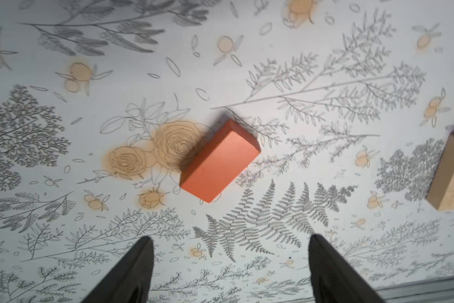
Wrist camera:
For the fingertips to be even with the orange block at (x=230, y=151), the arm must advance 0.064 m.
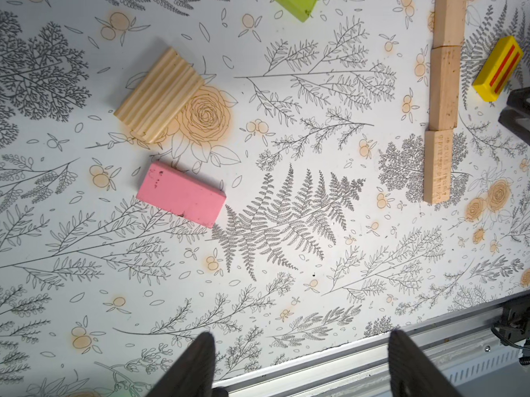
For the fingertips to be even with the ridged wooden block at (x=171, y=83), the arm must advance 0.140 m.
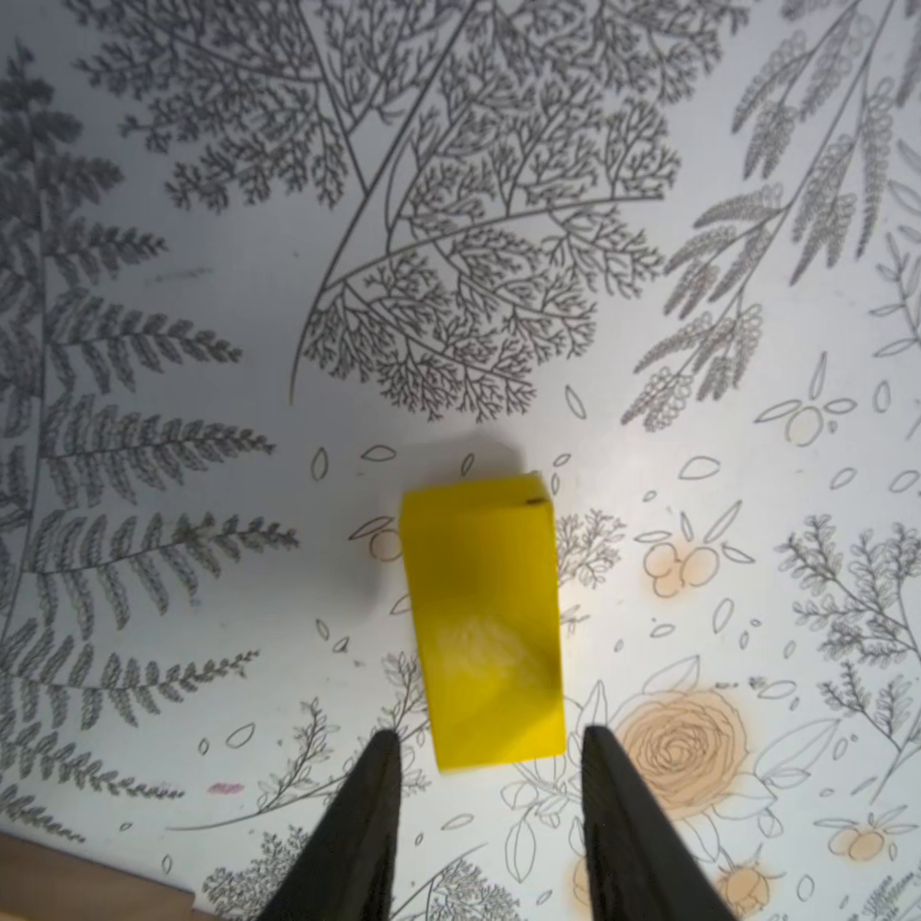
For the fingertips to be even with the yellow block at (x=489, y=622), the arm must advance 0.011 m.
